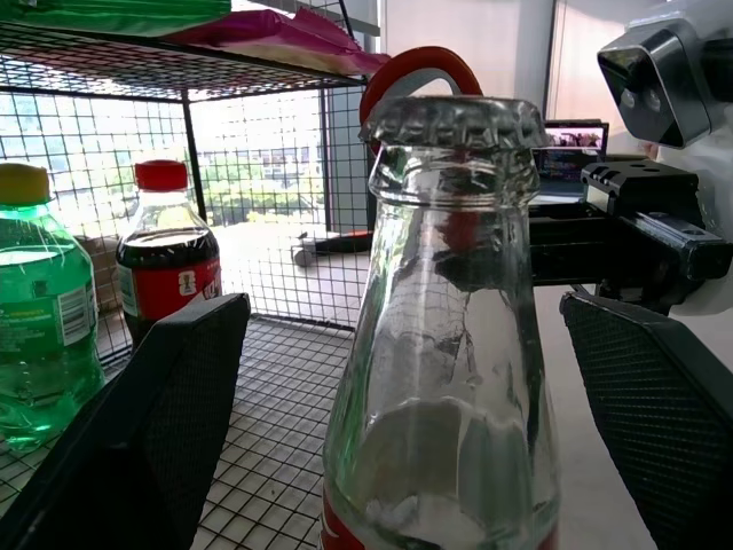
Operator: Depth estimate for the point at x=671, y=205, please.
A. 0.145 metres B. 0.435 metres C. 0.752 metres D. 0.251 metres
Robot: A.
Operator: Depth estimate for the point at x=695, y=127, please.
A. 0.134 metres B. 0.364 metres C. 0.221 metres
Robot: A.
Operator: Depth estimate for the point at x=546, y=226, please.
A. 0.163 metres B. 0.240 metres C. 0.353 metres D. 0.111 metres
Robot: A.
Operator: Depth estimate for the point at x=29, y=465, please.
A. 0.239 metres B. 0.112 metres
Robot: A.
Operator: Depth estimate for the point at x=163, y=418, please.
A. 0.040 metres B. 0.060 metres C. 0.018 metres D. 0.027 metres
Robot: B.
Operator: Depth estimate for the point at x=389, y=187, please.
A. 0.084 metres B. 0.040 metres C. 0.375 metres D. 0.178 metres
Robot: A.
